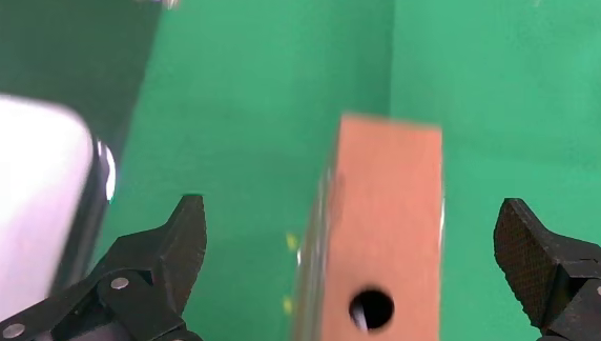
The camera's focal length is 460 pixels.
Is the surface at (449, 222) or the surface at (37, 0) the nearer one? Tell me briefly.
Answer: Pretty sure it's the surface at (449, 222).
how far away is the surface at (123, 285) from the camera in this shot
Tell me briefly.
Answer: I'd say 10.1 centimeters.
So how far away from us is the surface at (395, 116) in this picture? Tell me briefly.
Answer: Its depth is about 47.4 centimeters.
Give an estimate of the distance between the surface at (559, 5) and the surface at (231, 102). Tell me briefly.
Answer: I get 40.2 centimeters.
The surface at (123, 285) to the surface at (395, 116), how far? Tell me briefly.
Answer: It comes to 40.6 centimeters.
